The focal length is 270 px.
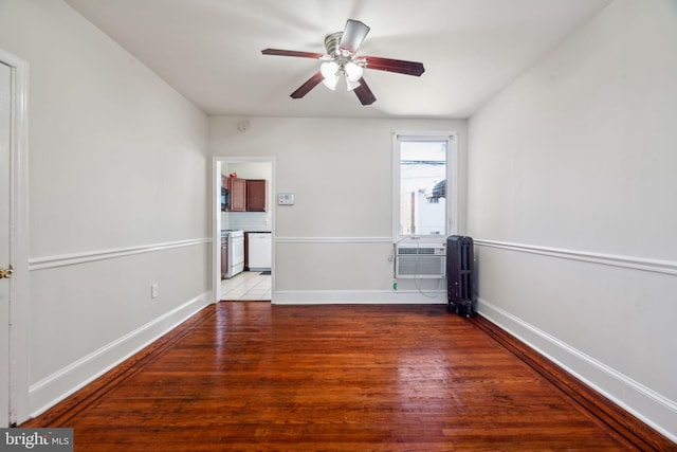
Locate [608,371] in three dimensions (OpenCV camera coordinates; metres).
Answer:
(1.69, 0.91, 1.70)

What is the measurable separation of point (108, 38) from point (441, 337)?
369 centimetres

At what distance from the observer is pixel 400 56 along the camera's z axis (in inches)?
89.4

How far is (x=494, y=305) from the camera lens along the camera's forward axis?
117 inches

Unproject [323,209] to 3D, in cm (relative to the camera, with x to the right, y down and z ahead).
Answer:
(-21, -23, 363)

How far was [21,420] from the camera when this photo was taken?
4.76 ft

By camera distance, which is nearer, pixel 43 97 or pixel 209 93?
pixel 43 97

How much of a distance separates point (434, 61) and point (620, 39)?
1153mm

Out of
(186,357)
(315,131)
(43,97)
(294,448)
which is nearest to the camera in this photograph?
(294,448)

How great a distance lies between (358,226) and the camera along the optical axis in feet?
12.0

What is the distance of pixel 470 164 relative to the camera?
358 cm

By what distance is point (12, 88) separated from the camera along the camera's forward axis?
4.61 ft

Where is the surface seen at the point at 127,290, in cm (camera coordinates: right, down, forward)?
(-172, 53, 221)

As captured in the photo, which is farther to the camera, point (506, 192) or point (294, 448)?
point (506, 192)

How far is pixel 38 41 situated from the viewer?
1542 millimetres

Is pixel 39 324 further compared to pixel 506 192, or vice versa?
pixel 506 192

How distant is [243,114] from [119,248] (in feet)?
7.25

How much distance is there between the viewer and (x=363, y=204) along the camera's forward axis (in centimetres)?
365

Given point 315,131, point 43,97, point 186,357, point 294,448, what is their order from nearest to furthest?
point 294,448
point 43,97
point 186,357
point 315,131

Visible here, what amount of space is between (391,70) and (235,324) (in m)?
2.82

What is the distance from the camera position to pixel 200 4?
5.62 feet

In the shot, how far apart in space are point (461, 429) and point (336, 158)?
3.02 metres

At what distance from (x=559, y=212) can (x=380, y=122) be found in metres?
2.29
